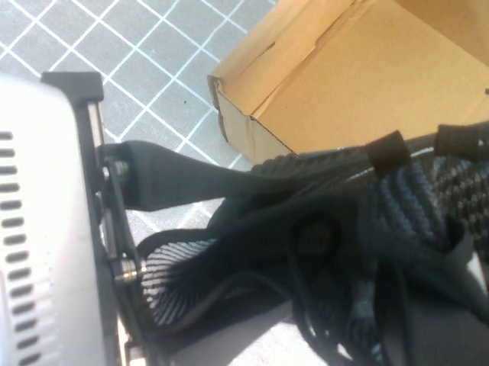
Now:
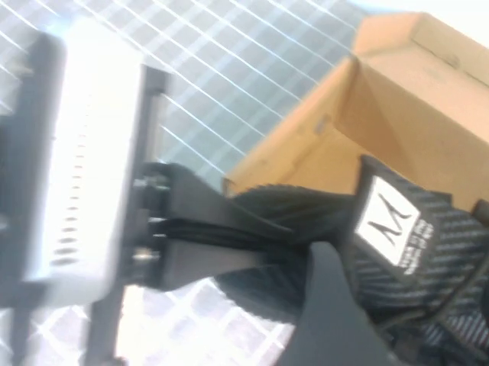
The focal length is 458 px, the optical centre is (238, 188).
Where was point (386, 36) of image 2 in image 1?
out of view
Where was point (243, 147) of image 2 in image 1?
[245, 24]
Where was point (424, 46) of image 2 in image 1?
out of view
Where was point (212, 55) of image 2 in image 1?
out of view
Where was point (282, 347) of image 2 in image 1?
hidden
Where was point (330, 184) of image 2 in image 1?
[367, 69]
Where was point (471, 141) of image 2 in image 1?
out of view
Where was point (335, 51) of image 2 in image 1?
out of view
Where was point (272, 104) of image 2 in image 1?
out of view
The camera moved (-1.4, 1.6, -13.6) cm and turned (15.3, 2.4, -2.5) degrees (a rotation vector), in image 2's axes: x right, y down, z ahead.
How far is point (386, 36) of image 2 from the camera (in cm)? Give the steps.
Same point in image 1: out of view, so can't triangulate
Depth by eye ≈ 56.0 cm
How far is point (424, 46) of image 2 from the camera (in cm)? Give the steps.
Same point in image 1: out of view, so can't triangulate
Depth by eye ≈ 64.0 cm
